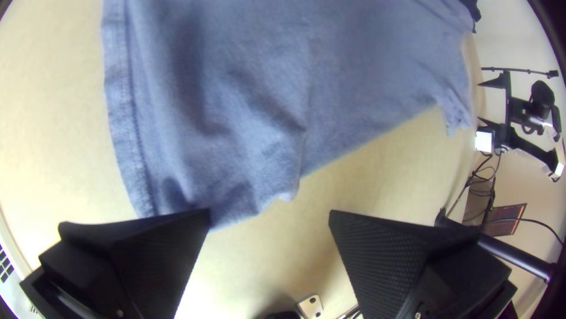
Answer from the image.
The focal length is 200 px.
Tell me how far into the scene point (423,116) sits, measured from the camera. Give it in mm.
208mm
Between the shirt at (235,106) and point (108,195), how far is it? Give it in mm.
112mm
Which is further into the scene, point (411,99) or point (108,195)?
point (411,99)
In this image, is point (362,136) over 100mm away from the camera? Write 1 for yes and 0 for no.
1
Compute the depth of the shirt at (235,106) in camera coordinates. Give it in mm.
124mm
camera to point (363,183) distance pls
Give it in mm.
184mm
